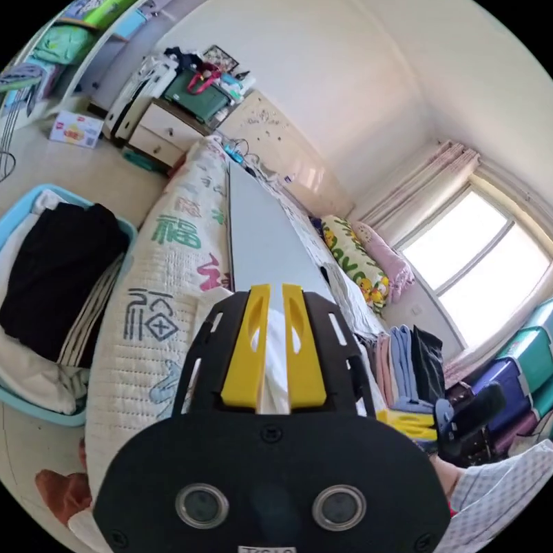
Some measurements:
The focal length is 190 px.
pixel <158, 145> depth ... 1076 mm
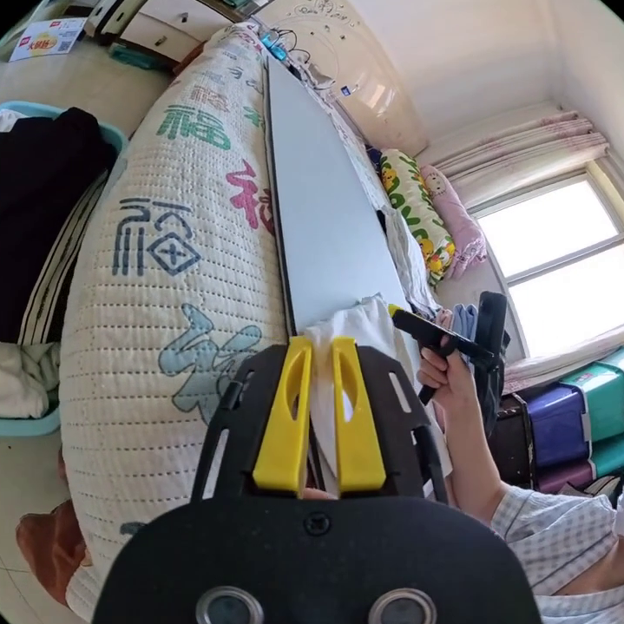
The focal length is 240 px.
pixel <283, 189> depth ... 285 mm
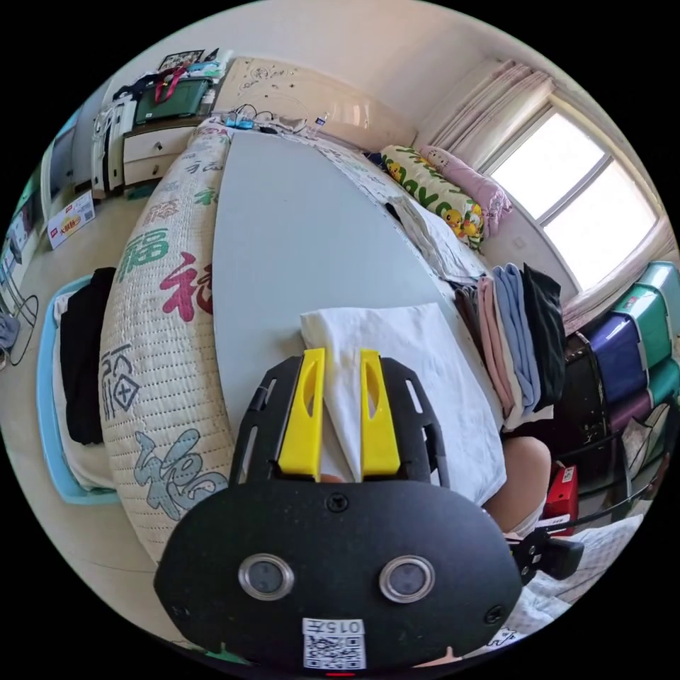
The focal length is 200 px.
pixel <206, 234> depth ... 223 mm
